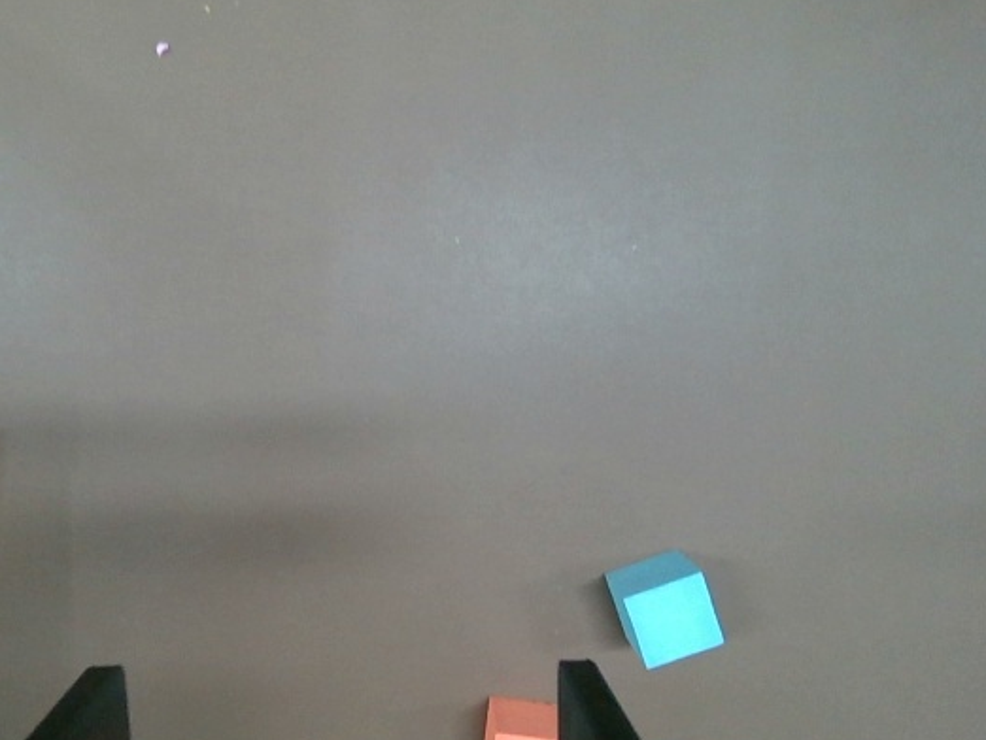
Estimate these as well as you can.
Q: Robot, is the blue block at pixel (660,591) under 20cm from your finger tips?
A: No.
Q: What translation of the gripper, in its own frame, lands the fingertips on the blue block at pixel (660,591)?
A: 21.3cm right; 12.3cm down; 36.5cm forward.
